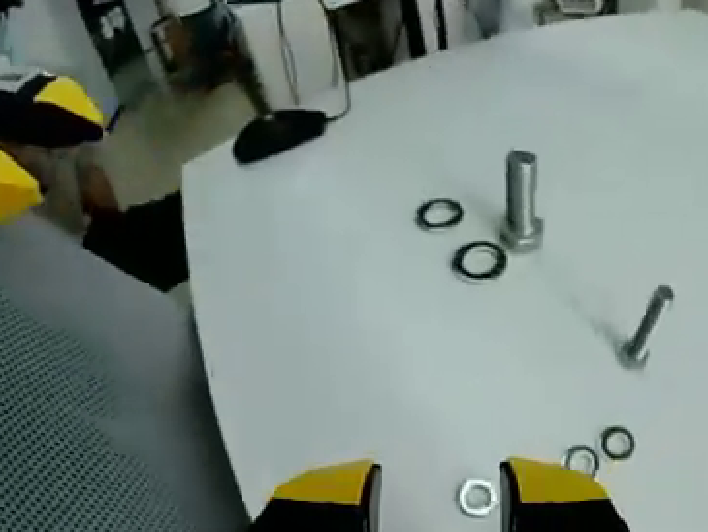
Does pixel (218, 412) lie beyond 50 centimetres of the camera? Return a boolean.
false
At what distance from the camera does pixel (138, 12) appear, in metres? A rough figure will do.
3.71
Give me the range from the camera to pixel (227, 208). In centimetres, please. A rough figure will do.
39
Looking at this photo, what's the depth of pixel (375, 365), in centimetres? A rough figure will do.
23
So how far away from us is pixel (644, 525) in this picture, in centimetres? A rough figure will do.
12
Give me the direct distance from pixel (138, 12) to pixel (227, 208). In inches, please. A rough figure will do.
201
